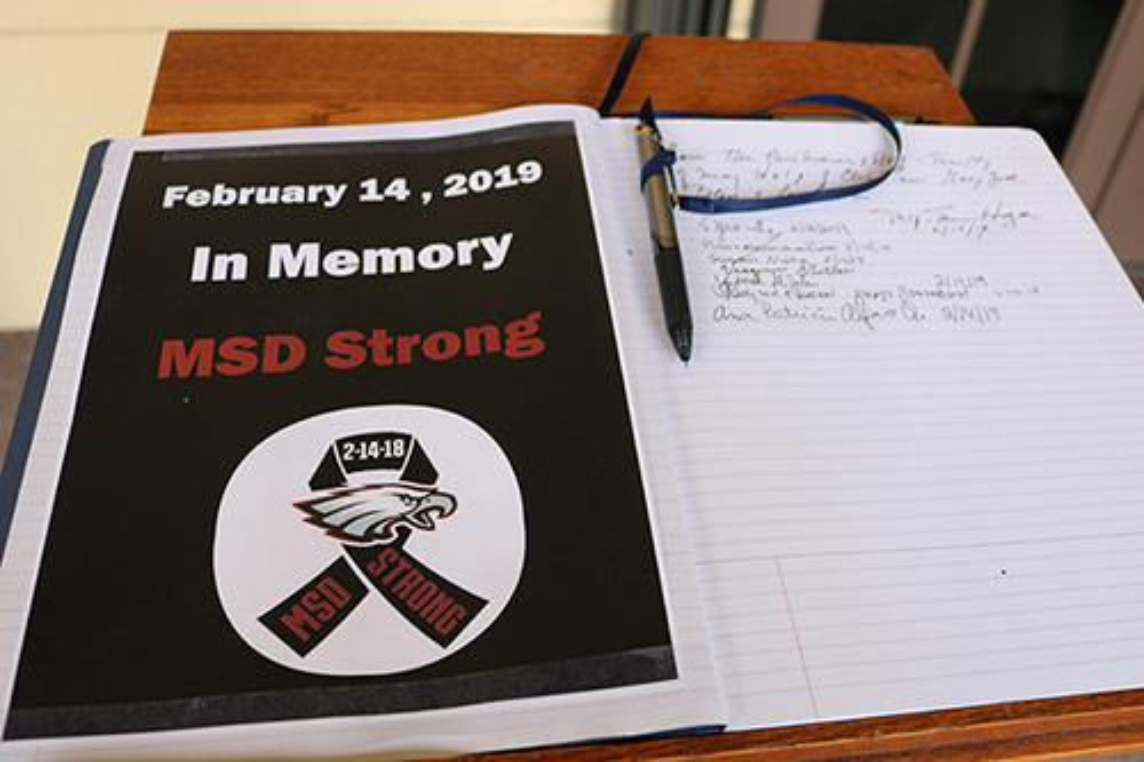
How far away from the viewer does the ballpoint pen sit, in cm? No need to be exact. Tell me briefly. The camera is 65 centimeters from the ballpoint pen.
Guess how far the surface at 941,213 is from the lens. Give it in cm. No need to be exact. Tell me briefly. It's 70 centimeters away.
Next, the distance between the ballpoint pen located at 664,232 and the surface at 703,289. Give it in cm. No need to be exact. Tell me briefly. Approximately 3 centimeters.
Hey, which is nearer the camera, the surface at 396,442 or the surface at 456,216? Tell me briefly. The surface at 396,442 is closest.
